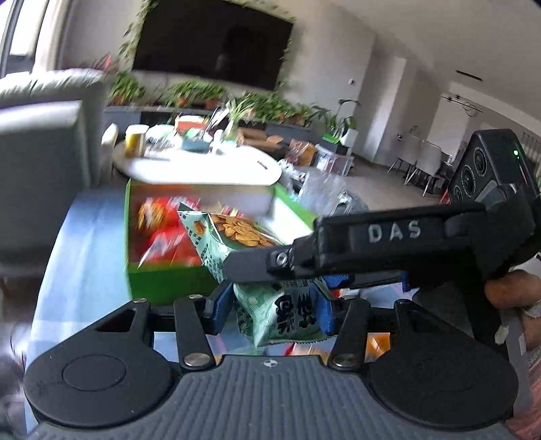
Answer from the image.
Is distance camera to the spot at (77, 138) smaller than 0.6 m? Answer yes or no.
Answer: yes
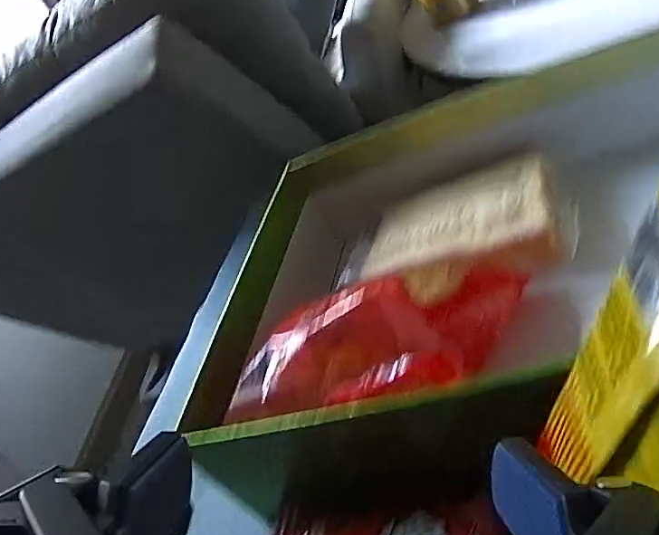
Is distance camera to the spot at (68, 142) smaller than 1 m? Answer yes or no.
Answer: yes
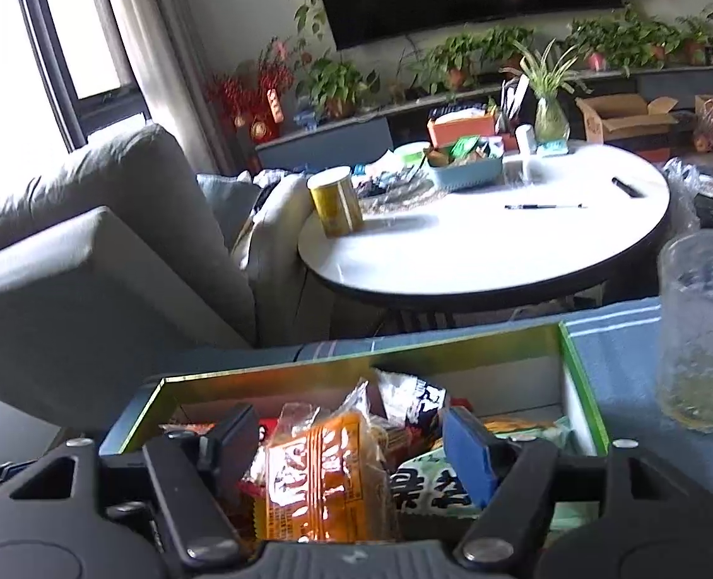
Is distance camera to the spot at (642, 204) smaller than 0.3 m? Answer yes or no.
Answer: no
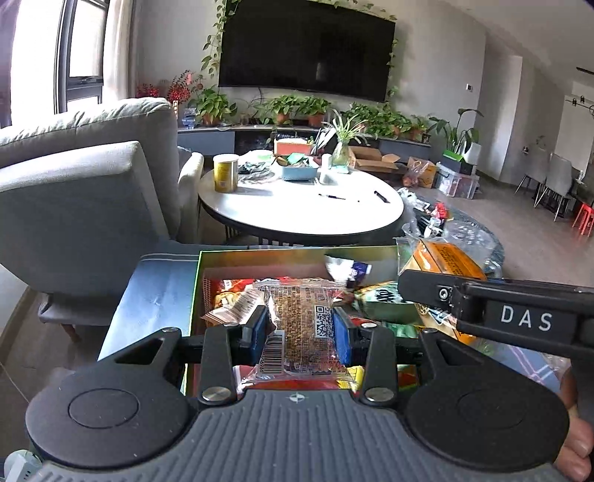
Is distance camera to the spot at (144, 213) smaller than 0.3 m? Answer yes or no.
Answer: no
